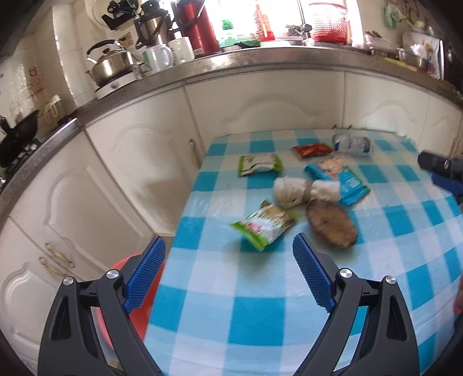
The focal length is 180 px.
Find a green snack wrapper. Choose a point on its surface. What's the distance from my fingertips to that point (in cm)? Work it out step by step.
Where the fingertips would meet: pixel (228, 235), depth ≈ 13.1 cm
Green snack wrapper: pixel (264, 225), depth ≈ 20.3 cm
Ahead = object depth − fingertip depth = 20.3 − 13.1 = 7.2 cm
Right of the fingertips ≈ 4.2 cm
Down from the fingertips ≈ 0.8 cm
Distance = √(ahead² + right² + down²) = √(7.2² + 4.2² + 0.8²) = 8.4 cm
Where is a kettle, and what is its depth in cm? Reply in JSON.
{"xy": [111, 65], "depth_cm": 48.9}
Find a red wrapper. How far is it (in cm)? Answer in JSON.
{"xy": [312, 150], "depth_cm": 31.4}
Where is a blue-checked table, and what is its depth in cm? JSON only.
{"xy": [260, 304], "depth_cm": 15.7}
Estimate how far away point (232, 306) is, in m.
0.16
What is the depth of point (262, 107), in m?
0.40
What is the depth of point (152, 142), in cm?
49.1
